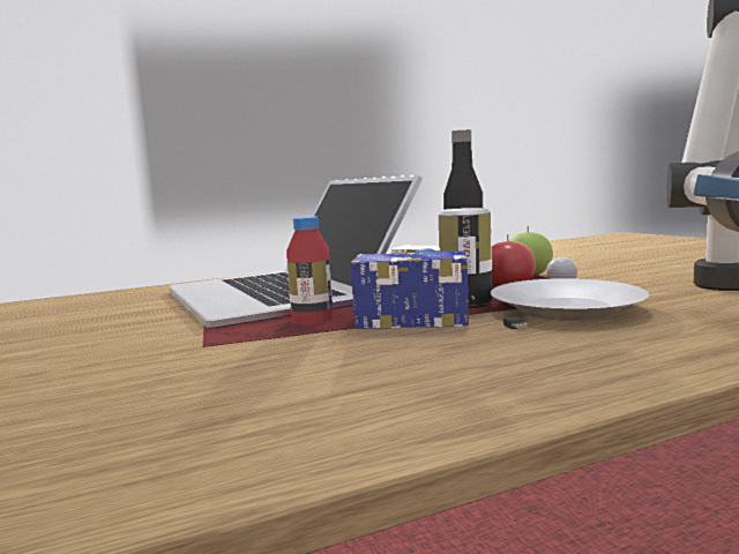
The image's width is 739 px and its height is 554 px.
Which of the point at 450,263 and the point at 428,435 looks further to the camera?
the point at 450,263

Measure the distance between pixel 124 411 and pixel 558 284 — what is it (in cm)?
54.8

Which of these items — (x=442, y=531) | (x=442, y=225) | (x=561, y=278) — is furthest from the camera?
(x=442, y=531)

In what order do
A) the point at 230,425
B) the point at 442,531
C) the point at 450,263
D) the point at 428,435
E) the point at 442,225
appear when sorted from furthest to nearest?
the point at 442,531 → the point at 442,225 → the point at 450,263 → the point at 230,425 → the point at 428,435

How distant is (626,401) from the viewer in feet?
1.36

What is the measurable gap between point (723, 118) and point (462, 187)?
1.087 feet

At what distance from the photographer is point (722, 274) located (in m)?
0.74

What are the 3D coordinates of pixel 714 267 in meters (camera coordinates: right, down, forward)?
(0.448, -0.013, 0.746)

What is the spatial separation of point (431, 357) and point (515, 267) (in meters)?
0.30

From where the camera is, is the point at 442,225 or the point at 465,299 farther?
the point at 442,225

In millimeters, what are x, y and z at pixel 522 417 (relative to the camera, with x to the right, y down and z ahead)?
(105, 97, 396)

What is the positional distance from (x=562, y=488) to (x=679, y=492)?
369mm

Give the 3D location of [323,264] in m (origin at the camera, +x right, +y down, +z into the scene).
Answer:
(-0.054, -0.014, 0.681)

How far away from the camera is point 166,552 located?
0.28 metres

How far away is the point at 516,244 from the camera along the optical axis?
806 mm

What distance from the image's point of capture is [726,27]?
0.69 metres

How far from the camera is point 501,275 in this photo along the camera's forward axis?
0.80 meters

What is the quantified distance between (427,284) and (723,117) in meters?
0.39

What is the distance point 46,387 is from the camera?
0.51 m

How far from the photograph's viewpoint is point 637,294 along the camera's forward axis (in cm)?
66.6

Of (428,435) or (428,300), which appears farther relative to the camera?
(428,300)

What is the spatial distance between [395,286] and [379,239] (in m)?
0.17

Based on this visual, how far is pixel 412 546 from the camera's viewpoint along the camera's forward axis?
1688 mm
